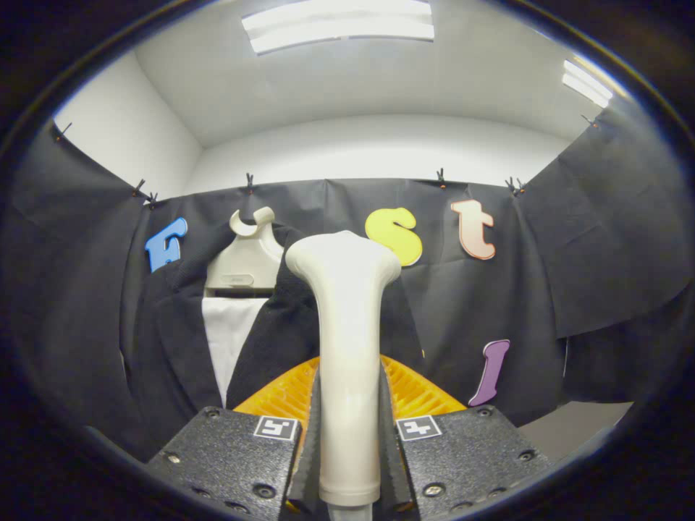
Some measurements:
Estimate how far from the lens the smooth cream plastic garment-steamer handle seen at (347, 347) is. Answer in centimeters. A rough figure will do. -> 11 cm
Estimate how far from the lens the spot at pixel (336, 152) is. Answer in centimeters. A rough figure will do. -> 120 cm
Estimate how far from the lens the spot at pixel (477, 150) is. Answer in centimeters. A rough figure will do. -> 108 cm
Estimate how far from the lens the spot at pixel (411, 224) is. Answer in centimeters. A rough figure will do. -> 54 cm
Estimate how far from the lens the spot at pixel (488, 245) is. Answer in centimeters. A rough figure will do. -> 54 cm
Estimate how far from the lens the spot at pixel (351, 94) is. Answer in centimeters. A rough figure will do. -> 116 cm
